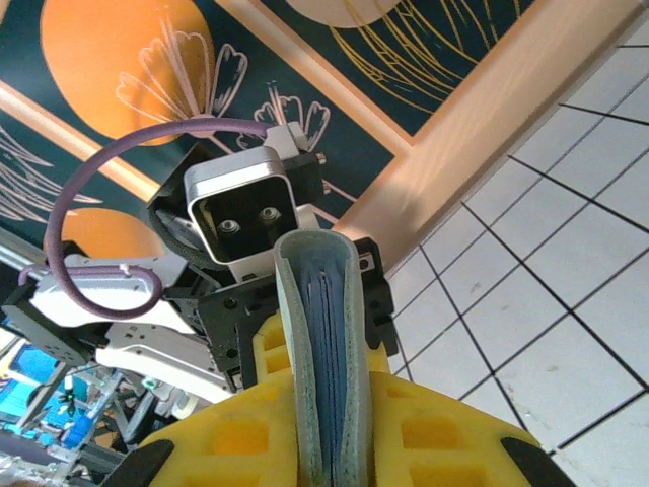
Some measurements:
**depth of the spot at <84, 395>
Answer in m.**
Depth: 3.304 metres.

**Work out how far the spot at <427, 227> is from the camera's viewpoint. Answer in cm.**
The depth is 72.1 centimetres.

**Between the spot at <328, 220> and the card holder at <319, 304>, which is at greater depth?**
the spot at <328, 220>

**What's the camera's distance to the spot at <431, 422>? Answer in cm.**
I'd say 7.0 centimetres.

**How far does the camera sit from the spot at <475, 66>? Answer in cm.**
Somewhere near 65.5 centimetres.

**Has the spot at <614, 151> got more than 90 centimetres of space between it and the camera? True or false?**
False.

